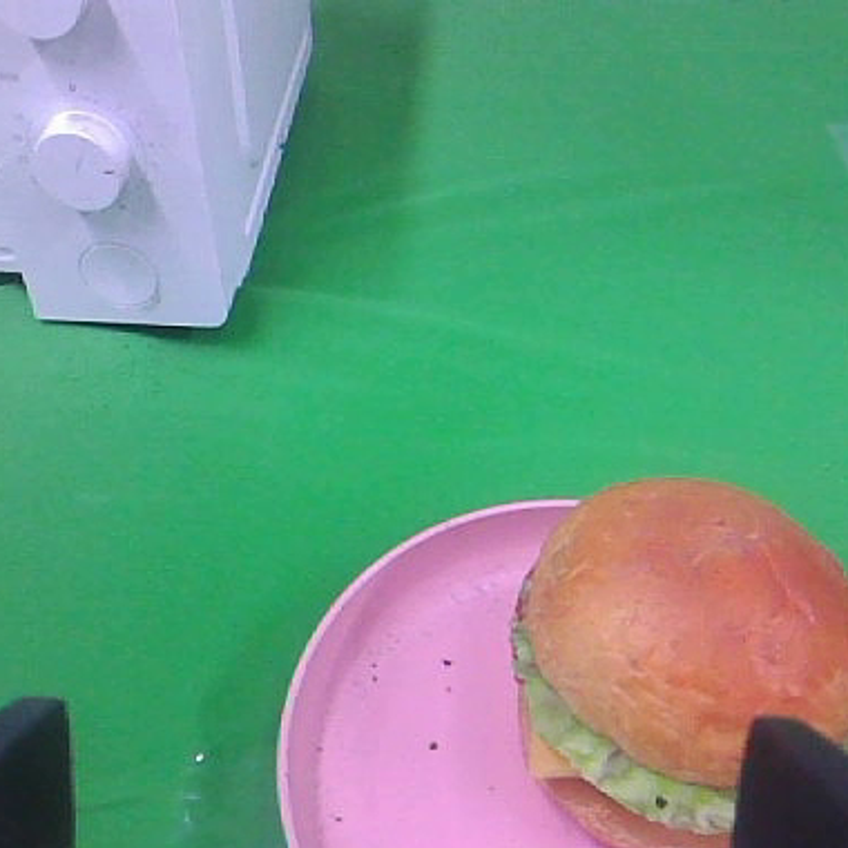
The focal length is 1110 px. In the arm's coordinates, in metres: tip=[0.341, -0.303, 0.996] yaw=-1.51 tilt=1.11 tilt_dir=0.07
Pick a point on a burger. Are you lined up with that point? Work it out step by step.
Burger: pixel (686, 612)
Where the gripper would land, going straight down: below the picture
Gap right in the picture ≈ 0.079 m
Gap up in the picture ≈ 0.132 m
Picture right, in the arm's axes = (cos(yaw), sin(yaw)) = (cos(-1.51), sin(-1.51)) = (0.061, -0.998)
Picture up, in the arm's axes = (-sin(yaw), cos(yaw)) = (0.998, 0.061)
Move = gap right × picture right + gap up × picture up = 0.079 × (0.061, -0.998) + 0.132 × (0.998, 0.061) = (0.137, -0.071) m
Goal = tip + move = (0.341, -0.303) + (0.137, -0.071) = (0.478, -0.374) m
Length of the move = √(0.137² + (-0.071)²) = 0.154 m
Lined up (within 0.02 m)? 0.154 ≥ 0.02, so no
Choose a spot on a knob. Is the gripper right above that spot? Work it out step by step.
Knob: pixel (81, 150)
Where the gripper would land, going straight down: below the picture
Gap right in the picture ≈ -0.128 m
Gap up in the picture ≈ 0.340 m
Picture right, in the arm's axes = (cos(yaw), sin(yaw)) = (cos(-1.51), sin(-1.51)) = (0.061, -0.998)
Picture up, in the arm's axes = (-sin(yaw), cos(yaw)) = (0.998, 0.061)
Move = gap right × picture right + gap up × picture up = -0.128 × (0.061, -0.998) + 0.340 × (0.998, 0.061) = (0.332, 0.148) m
Goal = tip + move = (0.341, -0.303) + (0.332, 0.148) = (0.673, -0.155) m
Length of the move = √(0.332² + 0.148²) = 0.363 m
Lined up (within 0.02 m)? 0.363 ≥ 0.02, so no
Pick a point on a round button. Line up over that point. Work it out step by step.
Round button: pixel (114, 268)
Where the gripper would land, going straight down: below the picture
Gap right in the picture ≈ -0.131 m
Gap up in the picture ≈ 0.358 m
Picture right, in the arm's axes = (cos(yaw), sin(yaw)) = (cos(-1.51), sin(-1.51)) = (0.061, -0.998)
Picture up, in the arm's axes = (-sin(yaw), cos(yaw)) = (0.998, 0.061)
Move = gap right × picture right + gap up × picture up = -0.131 × (0.061, -0.998) + 0.358 × (0.998, 0.061) = (0.349, 0.153) m
Goal = tip + move = (0.341, -0.303) + (0.349, 0.153) = (0.690, -0.150) m
Length of the move = √(0.349² + 0.153²) = 0.381 m
Lined up before moving (within 0.02 m)? 0.381 ≥ 0.02, so no
